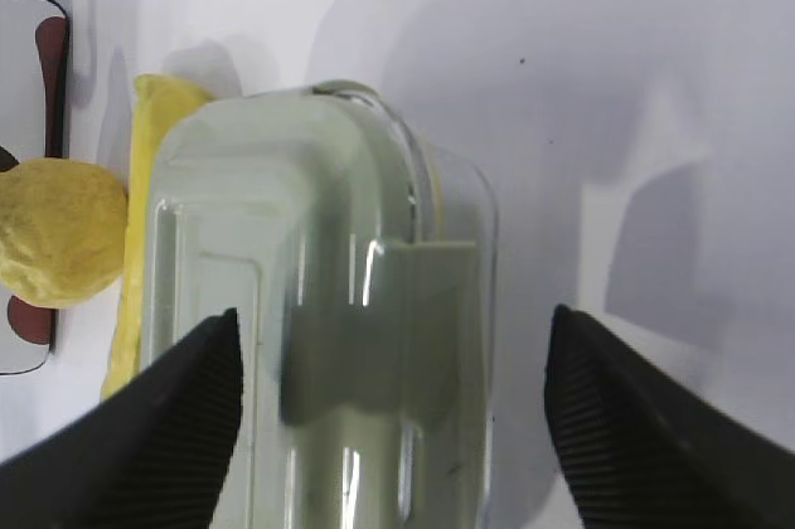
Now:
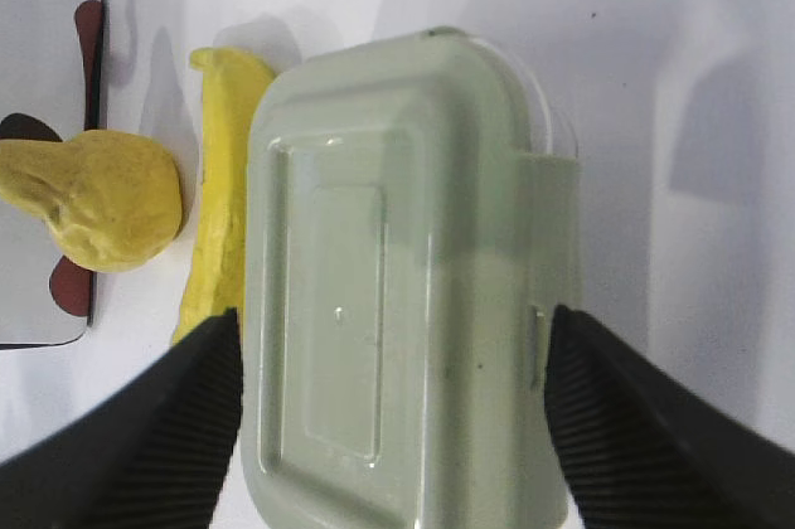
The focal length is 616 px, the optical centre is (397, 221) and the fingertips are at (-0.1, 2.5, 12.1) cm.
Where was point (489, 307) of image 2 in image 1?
[358, 425]
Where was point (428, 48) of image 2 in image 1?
[306, 110]
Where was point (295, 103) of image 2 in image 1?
[181, 162]
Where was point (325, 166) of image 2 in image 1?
[209, 234]
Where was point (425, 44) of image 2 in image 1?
[303, 105]
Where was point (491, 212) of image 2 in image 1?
[361, 308]
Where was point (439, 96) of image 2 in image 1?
[309, 168]
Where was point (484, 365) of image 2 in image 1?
[351, 493]
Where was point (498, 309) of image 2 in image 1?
[367, 427]
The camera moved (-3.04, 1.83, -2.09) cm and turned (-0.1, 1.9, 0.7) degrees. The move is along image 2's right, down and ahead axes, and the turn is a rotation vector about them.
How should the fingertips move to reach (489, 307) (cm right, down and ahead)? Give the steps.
Match in image 1: (358, 425)
Lens distortion: small
Corrected for the turn = (358, 425) rotated by (0.1, -1.9, -0.7) degrees = (340, 425)
Parallax in x = 340 - 489 = -149 px
Pixels from centre = 340 - 397 = -57 px
Depth = (focal length × move right - pixels from centre × move ahead) / parallax = (616 × (-3.04) - (-57) × (-2.09)) / (-149) = (-1872.64 - 119.13) / (-149) = -1991.77 / (-149) = 13.4 cm
Right of the camera = (x - centre x) × depth / focal length = (489 - 397) × 13.4 / 616 = 2.0 cm
Down from the camera = (y - centre y) × depth / focal length = (307 - 221) × 13.4 / 616 = 1.9 cm
From the fingertips = (right, down, depth) - fingertips = (2.0, 1.9, 13.4) - (-0.1, 2.5, 12.1) = (2.1, -0.6, 1.3) cm
Between the fingers? maybe
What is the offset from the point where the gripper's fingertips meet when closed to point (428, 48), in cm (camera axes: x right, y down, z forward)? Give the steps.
Match in image 1: (306, 110)
Lens distortion: small
Corrected for the turn = (306, 110) rotated by (0.1, -1.9, -0.7) degrees = (284, 110)
Parallax in x = 284 - 428 = -144 px
Pixels from centre = 284 - 397 = -113 px
Depth = (focal length × move right - pixels from centre × move ahead) / parallax = (616 × (-3.04) - (-113) × (-2.09)) / (-144) = (-1872.64 - 236.17) / (-144) = -2108.81 / (-144) = 14.6 cm
Right of the camera = (x - centre x) × depth / focal length = (428 - 397) × 14.6 / 616 = 0.7 cm
Down from the camera = (y - centre y) × depth / focal length = (48 - 221) × 14.6 / 616 = -4.1 cm
From the fingertips = (right, down, depth) - fingertips = (0.7, -4.1, 14.6) - (-0.1, 2.5, 12.1) = (0.8, -6.6, 2.5) cm
Between the fingers? no
